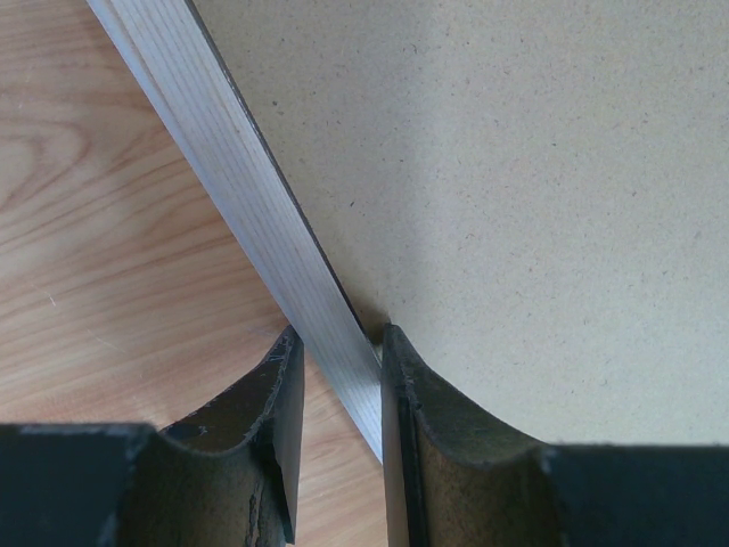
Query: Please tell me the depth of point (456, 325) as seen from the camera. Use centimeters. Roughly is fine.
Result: The camera is 16 cm from point (456, 325).
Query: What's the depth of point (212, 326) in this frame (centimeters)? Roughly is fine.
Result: Roughly 14 cm from the viewpoint.
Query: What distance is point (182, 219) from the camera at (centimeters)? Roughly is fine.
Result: Depth: 12 cm.
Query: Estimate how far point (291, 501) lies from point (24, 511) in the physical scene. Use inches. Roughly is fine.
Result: About 3 in, straight-line.
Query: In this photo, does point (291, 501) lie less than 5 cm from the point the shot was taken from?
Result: No
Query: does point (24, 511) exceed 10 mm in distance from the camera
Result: Yes
